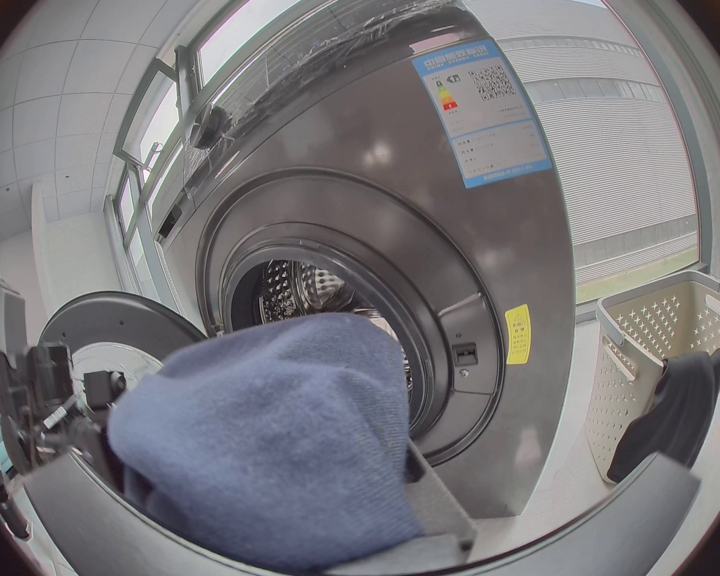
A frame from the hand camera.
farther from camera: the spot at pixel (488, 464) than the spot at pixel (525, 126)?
yes
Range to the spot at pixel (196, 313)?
It's 34.6 centimeters away.
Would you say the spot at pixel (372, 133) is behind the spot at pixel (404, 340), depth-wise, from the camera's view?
no
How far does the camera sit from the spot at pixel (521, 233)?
Roughly 12.5 centimeters from the viewpoint.
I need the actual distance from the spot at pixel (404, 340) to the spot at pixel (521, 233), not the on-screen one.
Approximately 13.3 centimeters.
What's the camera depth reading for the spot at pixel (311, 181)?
Close to 17.4 centimeters.
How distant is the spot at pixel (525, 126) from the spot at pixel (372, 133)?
About 11.1 centimeters apart.
